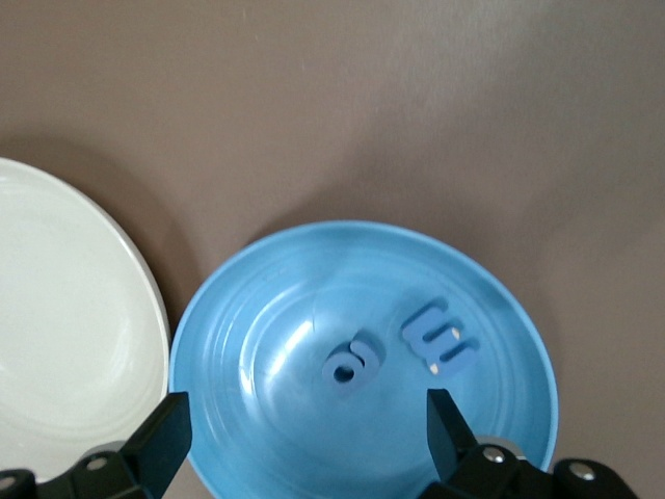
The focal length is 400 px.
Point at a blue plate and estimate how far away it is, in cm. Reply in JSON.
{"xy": [313, 345], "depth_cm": 22.6}
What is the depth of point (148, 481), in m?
0.114
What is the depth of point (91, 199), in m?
0.232
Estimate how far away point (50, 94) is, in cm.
22.2
